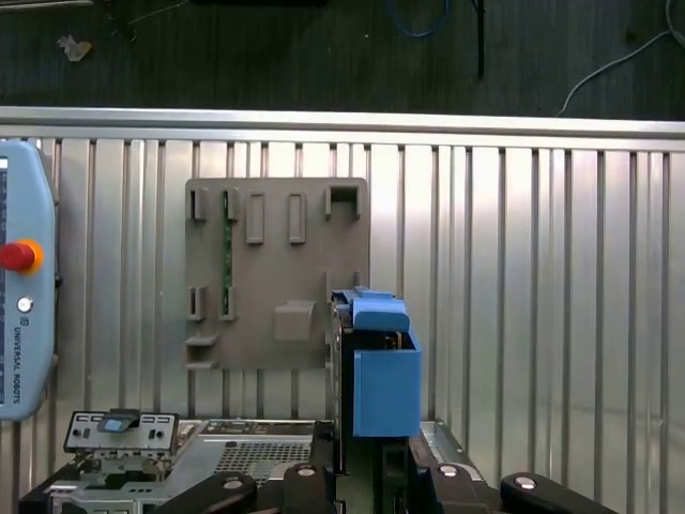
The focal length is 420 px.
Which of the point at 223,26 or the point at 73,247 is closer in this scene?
the point at 73,247

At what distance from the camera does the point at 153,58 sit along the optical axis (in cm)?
130.6

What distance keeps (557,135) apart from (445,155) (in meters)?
0.139

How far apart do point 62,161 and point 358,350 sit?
50.8 centimetres

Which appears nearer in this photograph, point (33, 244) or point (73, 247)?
point (33, 244)

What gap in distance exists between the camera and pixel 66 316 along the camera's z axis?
1.586 ft

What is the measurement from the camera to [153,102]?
130.6 centimetres

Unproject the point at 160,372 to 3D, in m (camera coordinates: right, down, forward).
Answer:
(-0.212, 0.127, 0.487)

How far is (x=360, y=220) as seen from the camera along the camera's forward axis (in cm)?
48.6

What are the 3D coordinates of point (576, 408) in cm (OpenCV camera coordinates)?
(27.7, 17.3, 49.8)

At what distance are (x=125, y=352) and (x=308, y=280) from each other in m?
0.229

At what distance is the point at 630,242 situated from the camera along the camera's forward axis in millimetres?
502

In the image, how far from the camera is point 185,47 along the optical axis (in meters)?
1.306

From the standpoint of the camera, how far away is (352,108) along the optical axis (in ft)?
4.301

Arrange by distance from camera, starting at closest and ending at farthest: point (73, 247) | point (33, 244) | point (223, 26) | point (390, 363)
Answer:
1. point (390, 363)
2. point (33, 244)
3. point (73, 247)
4. point (223, 26)

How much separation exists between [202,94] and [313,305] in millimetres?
1093

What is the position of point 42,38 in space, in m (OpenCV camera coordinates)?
(-0.938, -0.700, 1.307)

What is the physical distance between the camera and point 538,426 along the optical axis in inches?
19.54

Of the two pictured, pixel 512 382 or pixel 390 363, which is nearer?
pixel 390 363

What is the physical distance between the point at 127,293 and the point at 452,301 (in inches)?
14.80

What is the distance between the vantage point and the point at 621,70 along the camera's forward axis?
134.7 cm

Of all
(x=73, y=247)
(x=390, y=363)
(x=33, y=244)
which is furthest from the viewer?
(x=73, y=247)

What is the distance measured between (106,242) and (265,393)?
0.831 ft
